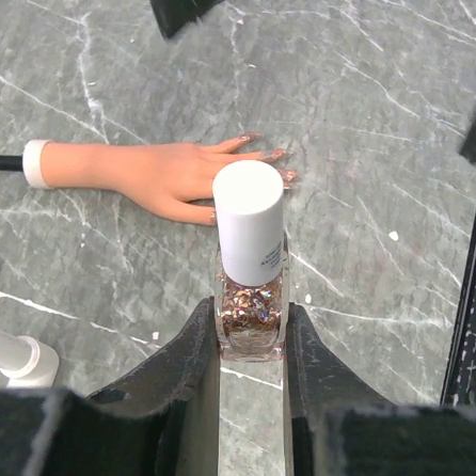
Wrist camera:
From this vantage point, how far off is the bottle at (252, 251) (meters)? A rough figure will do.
About 0.10 m.
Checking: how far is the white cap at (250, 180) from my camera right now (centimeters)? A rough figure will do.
Roughly 10 cm from the viewpoint.
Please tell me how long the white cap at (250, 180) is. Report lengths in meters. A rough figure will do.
About 0.03 m.
